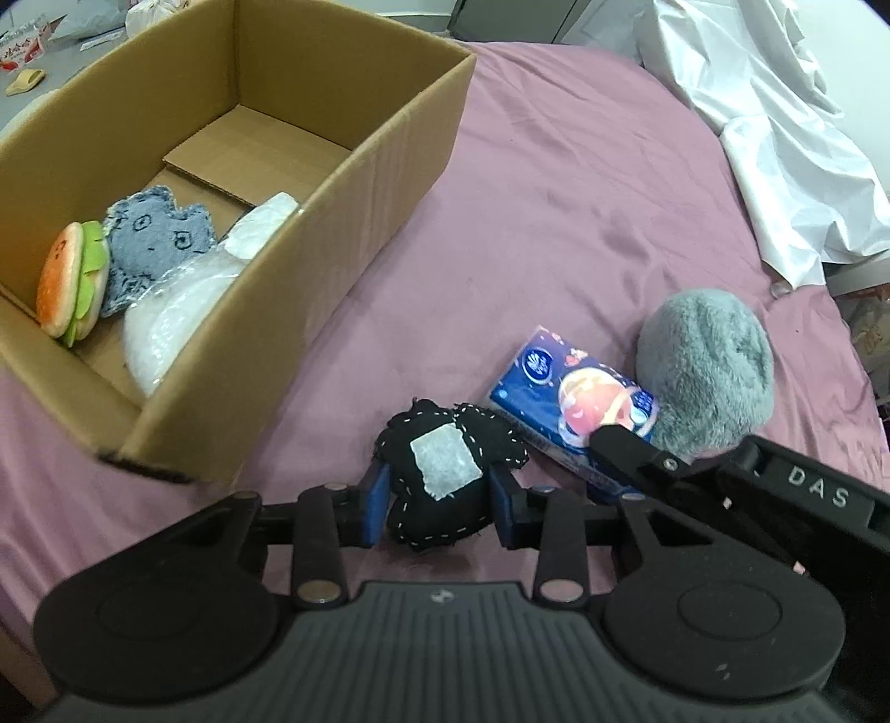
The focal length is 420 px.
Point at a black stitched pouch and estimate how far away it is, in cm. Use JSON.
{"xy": [440, 473], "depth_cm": 13.3}
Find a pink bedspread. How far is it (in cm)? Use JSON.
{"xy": [584, 195], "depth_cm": 23.9}
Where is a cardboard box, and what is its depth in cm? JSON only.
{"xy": [345, 184], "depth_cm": 10.3}
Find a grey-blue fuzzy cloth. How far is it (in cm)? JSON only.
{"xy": [145, 245], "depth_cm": 13.9}
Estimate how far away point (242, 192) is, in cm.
17.9
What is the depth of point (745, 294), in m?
0.268
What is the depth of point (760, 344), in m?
0.165
